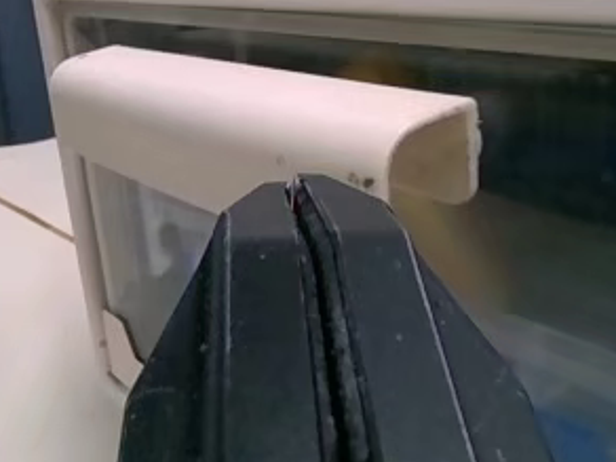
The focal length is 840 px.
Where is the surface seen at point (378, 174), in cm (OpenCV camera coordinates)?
(1.1, -0.9, 12.7)

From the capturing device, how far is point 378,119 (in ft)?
0.442

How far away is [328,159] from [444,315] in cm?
6.5

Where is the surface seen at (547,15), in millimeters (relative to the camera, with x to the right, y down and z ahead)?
(46, -42, 161)

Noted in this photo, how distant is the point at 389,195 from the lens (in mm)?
127

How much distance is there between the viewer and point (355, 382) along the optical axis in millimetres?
65

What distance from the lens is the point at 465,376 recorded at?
0.067 metres

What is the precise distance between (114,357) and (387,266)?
0.274m

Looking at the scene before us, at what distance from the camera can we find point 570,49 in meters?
0.169

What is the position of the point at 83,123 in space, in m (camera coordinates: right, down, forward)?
(-0.059, -0.028, 0.214)

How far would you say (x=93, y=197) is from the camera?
296mm

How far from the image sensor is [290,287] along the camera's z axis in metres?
0.072

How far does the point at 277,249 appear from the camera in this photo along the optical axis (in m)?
0.076

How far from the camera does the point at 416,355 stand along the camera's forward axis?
6.7cm

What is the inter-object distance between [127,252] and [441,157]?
0.623ft
